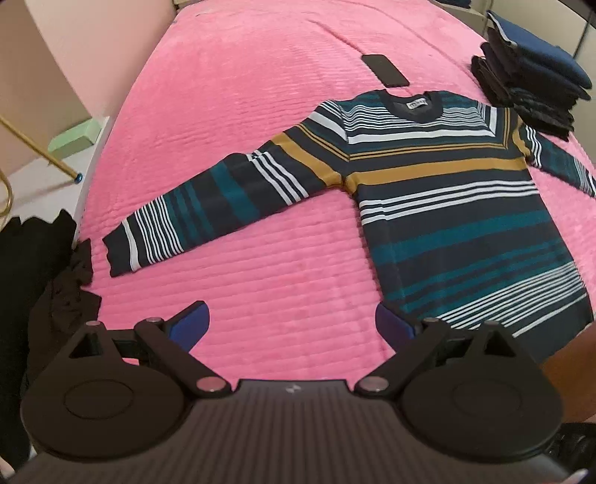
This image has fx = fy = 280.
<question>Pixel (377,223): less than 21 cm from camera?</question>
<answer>Nope.</answer>
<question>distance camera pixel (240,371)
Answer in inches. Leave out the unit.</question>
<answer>14.0</answer>
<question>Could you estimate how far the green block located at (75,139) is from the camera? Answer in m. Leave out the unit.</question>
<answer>0.544</answer>
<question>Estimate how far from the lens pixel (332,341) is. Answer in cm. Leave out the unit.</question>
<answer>36.7</answer>
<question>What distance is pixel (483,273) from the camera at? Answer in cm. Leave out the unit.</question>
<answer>38.0</answer>
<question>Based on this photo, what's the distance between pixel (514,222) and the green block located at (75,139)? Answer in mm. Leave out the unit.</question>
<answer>1072</answer>
